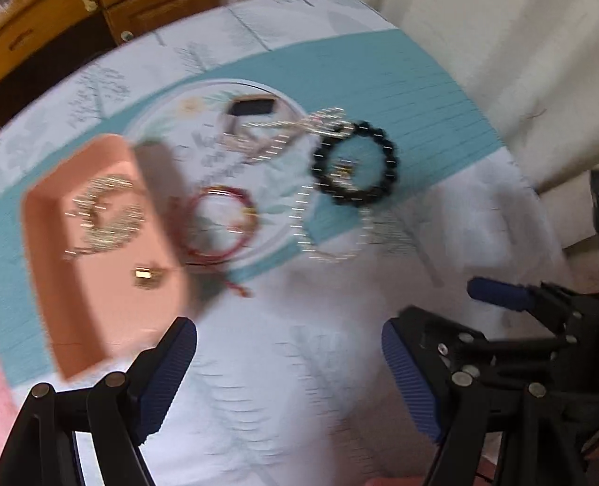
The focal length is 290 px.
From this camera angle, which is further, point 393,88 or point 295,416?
point 393,88

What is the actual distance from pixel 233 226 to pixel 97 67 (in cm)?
31.9

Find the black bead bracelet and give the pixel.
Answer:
(356, 163)

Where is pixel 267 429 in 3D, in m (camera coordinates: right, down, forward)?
(-0.025, 0.150, 0.196)

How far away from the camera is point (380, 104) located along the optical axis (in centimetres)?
28.3

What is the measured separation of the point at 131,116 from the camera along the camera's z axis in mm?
252

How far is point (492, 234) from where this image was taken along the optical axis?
0.259m

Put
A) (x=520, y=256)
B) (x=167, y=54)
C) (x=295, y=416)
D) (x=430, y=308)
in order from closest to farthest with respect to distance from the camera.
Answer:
(x=295, y=416), (x=430, y=308), (x=520, y=256), (x=167, y=54)

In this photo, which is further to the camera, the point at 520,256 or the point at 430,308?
the point at 520,256

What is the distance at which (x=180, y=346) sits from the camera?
0.091m

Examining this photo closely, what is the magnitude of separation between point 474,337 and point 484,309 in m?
0.156

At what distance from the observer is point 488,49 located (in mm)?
244

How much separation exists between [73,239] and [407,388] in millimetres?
284

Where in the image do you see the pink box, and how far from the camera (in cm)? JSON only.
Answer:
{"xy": [100, 245], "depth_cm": 21.5}

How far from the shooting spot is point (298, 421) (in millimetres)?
200

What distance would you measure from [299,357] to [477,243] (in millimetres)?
205

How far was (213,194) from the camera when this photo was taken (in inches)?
9.40

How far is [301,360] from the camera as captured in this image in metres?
0.213

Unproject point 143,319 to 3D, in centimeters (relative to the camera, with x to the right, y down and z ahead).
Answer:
(-12.7, 6.3, 20.5)

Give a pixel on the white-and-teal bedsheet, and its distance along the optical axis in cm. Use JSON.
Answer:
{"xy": [298, 391], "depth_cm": 20.7}
